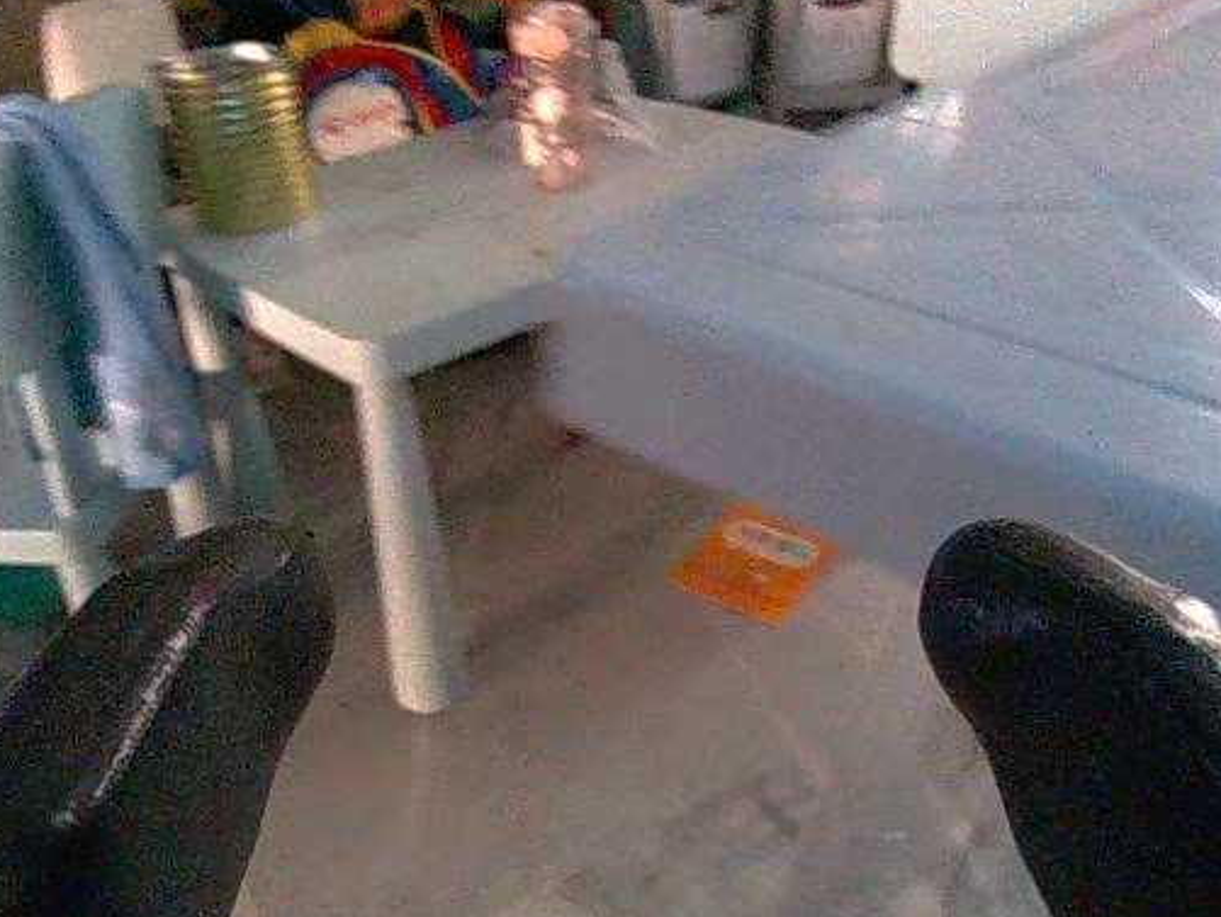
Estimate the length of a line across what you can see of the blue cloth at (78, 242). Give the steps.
True size ≈ 34.5 cm
Endpoints: (20, 96), (172, 480)
Apparent size = √((172 − 20)² + (480 − 96)²) = 413 px
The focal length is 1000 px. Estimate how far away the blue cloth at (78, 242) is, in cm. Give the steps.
Distance from the camera = focal length × true size / apparent size = 1000 × 34.5 / 413 = 83.5 cm
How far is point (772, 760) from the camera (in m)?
1.05
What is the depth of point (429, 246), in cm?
97.9
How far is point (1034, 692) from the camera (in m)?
0.09
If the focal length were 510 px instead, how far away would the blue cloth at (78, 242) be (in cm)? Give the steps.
Distance from the camera = focal length × true size / apparent size = 510 × 34.5 / 413 = 42.6 cm
